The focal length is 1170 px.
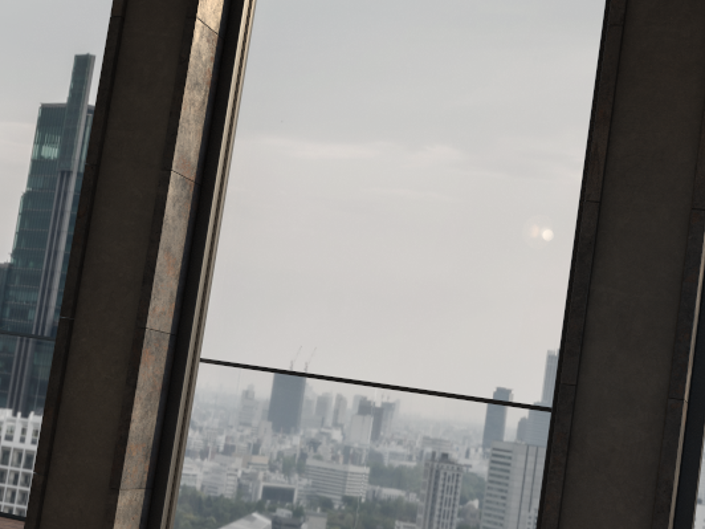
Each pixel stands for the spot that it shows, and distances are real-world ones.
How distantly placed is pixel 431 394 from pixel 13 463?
1.79m

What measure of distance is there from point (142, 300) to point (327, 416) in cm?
82

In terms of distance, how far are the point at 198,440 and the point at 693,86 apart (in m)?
2.20

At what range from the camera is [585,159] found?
4.16 meters

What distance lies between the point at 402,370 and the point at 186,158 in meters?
1.16

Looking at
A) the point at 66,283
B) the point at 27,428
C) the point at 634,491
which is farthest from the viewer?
the point at 27,428

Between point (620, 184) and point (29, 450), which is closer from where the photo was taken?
point (620, 184)

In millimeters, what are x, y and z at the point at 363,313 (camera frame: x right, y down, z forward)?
(41, 184, 4367)

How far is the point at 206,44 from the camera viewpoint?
4550 millimetres

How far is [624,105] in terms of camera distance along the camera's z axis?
12.9ft

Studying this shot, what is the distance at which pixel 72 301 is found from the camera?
14.5 feet

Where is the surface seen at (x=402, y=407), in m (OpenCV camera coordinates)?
(0.18, 0.52, 4.26)

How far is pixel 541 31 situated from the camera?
14.2ft

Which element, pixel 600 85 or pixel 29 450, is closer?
pixel 600 85

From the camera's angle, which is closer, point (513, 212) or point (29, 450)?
point (513, 212)

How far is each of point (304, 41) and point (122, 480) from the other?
6.01 feet

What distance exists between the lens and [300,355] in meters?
4.42

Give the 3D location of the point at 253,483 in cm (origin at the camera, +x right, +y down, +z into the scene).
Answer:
(-37, 83, 439)

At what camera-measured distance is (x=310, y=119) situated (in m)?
4.56

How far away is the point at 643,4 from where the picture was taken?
3.96m

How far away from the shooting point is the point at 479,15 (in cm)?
442

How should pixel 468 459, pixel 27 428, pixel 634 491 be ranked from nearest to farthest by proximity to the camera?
pixel 634 491, pixel 468 459, pixel 27 428

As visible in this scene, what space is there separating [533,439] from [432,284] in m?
0.67
